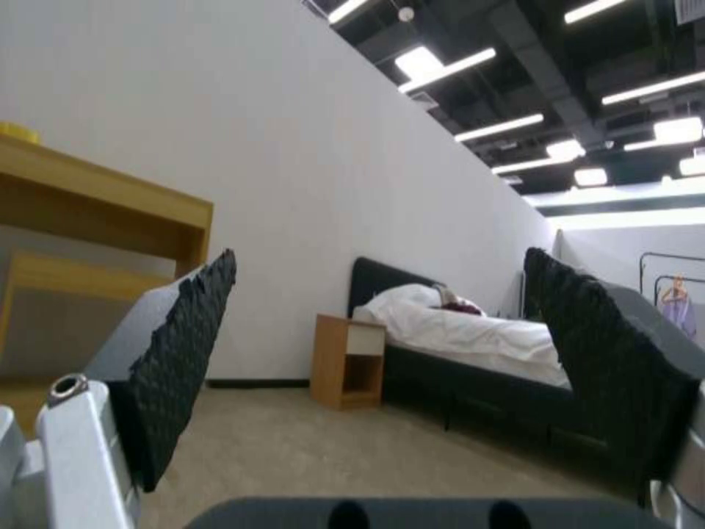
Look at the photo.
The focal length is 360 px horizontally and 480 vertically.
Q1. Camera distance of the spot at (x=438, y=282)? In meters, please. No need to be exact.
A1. about 3.76 meters

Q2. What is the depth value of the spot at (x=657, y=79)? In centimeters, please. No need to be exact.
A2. about 503 centimeters

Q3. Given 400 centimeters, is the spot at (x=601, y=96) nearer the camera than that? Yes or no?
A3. no

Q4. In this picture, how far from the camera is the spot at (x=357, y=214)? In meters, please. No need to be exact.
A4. about 2.97 meters

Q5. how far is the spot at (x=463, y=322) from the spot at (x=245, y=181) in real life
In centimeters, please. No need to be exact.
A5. about 155 centimeters

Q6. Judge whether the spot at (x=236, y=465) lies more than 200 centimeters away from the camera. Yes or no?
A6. no

